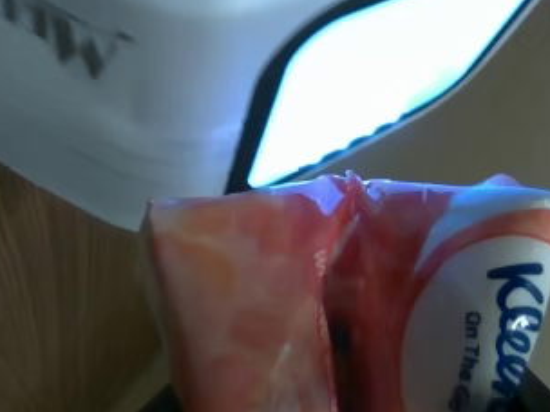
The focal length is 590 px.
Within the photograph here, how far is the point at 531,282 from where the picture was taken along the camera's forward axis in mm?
71

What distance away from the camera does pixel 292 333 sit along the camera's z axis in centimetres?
7.5

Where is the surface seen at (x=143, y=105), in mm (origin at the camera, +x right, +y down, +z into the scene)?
(-19, -15, 91)

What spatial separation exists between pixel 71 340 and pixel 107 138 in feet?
1.04

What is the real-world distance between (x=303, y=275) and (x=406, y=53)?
2.43 inches

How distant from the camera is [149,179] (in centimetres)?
11.5

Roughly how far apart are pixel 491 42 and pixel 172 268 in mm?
109

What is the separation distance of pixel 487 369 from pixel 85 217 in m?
0.22

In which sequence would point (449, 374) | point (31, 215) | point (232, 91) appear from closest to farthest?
point (449, 374) → point (232, 91) → point (31, 215)

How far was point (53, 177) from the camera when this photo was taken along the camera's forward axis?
0.14 metres

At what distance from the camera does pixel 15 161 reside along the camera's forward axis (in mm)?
139

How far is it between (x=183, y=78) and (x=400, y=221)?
0.04 m

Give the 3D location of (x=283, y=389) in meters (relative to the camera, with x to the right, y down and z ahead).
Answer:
(0.001, 0.022, 0.074)

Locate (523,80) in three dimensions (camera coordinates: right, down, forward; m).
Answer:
(0.129, -0.065, 0.288)

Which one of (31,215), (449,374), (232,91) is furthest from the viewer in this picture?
(31,215)

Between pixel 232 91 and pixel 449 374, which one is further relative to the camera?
pixel 232 91

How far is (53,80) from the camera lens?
9.6 centimetres

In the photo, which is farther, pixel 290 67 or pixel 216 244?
pixel 290 67

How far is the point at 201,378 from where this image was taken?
0.241 feet

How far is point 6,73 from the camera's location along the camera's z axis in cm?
10.3

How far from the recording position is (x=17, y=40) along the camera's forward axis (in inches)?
3.58
